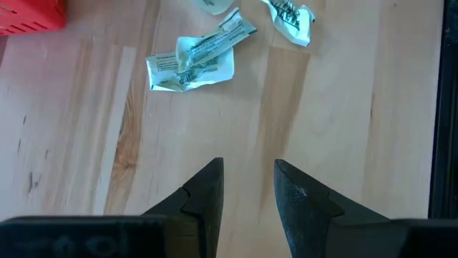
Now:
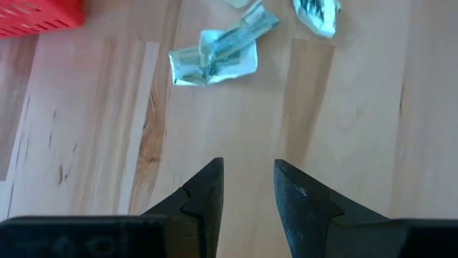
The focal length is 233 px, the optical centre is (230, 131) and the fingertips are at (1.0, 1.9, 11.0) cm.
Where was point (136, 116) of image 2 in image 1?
[111, 122]
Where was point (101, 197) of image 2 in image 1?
[74, 205]
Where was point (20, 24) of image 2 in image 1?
out of view
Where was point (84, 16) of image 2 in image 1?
[64, 19]
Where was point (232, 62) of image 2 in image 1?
[210, 69]
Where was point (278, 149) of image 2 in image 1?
[255, 154]
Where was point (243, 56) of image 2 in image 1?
[221, 63]
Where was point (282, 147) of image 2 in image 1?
[259, 153]
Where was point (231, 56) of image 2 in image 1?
[209, 62]
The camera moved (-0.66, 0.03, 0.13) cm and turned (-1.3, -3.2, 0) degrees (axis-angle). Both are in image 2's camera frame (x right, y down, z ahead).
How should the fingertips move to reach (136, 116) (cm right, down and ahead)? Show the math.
In image 1: (111, 122)
Lens distortion: small
Without the rotation = (111, 122) rotated by (1.3, 3.2, 0) degrees = (127, 117)
Shift in x = 127 - 136 = -9 px, too small to triangulate
Depth by eye ≈ 16.1 cm
Right of the camera = (x - centre x) × depth / focal length = (136 - 230) × 16.1 / 233 = -6.5 cm
Down from the camera = (y - centre y) × depth / focal length = (116 - 131) × 16.1 / 233 = -1.0 cm
From the fingertips = (right, down, depth) - fingertips = (-6.5, -1.0, 16.1) - (1.0, 1.9, 11.0) = (-7.5, -2.9, 5.1) cm
Is that point where the fingertips would close? no
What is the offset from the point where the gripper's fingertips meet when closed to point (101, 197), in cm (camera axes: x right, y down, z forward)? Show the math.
In image 1: (74, 205)
Lens distortion: small
Without the rotation = (74, 205) rotated by (1.3, 3.2, 0) degrees = (93, 197)
Shift in x = 93 - 101 = -8 px, too small to triangulate
Depth by eye ≈ 15.7 cm
Right of the camera = (x - centre x) × depth / focal length = (101 - 230) × 15.7 / 233 = -8.7 cm
Down from the camera = (y - centre y) × depth / focal length = (197 - 131) × 15.7 / 233 = 4.4 cm
From the fingertips = (right, down, depth) - fingertips = (-8.7, 4.4, 15.7) - (1.0, 1.9, 11.0) = (-9.7, 2.5, 4.7) cm
Is that point where the fingertips would close? no
